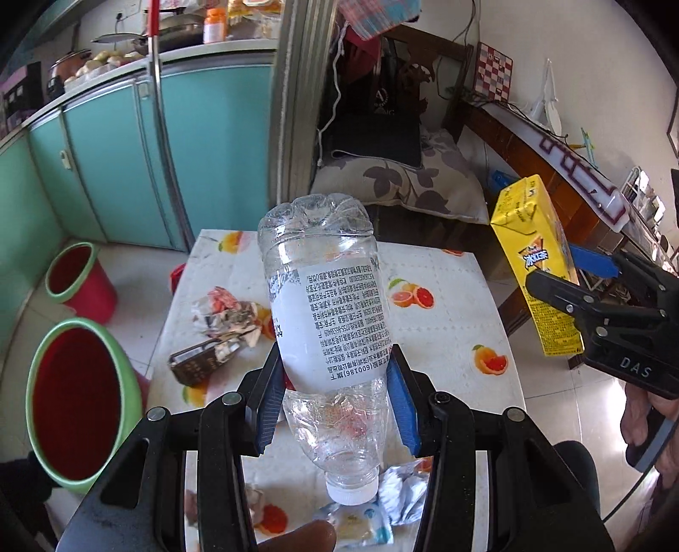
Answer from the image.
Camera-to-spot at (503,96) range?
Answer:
roughly 0.708m
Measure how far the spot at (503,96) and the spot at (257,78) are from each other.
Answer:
roughly 0.967m
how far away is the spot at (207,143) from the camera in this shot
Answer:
roughly 0.564m
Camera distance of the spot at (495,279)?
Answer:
roughly 1.097m
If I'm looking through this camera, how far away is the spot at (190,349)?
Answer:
roughly 0.252m
